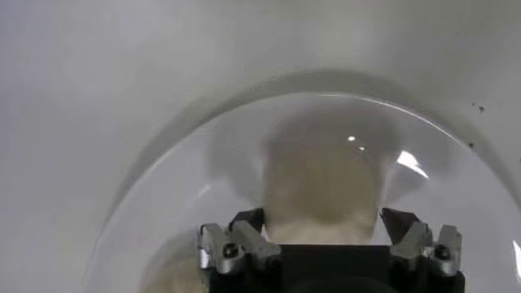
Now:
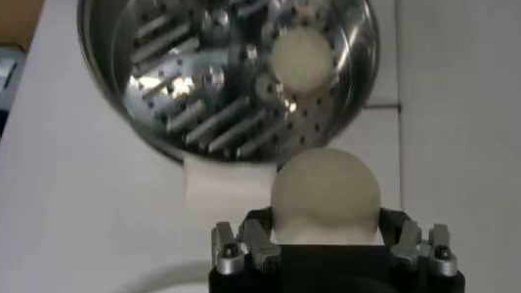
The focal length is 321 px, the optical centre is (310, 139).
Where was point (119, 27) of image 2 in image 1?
out of view
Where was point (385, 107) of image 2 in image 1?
out of view
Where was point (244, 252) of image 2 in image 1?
on the gripper
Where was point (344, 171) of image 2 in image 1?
moved
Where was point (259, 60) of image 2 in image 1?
out of view
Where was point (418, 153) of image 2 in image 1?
out of view
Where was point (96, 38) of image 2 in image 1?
out of view
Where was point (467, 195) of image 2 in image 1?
out of view
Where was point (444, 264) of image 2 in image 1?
on the gripper
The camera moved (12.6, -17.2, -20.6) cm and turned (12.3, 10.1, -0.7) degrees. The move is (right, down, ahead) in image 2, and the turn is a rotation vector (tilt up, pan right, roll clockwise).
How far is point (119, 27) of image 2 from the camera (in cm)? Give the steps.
In image 1: out of view, so can't triangulate
Estimated depth ≈ 35.7 cm
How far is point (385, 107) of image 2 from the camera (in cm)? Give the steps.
In image 1: out of view, so can't triangulate
Estimated depth ≈ 58.8 cm
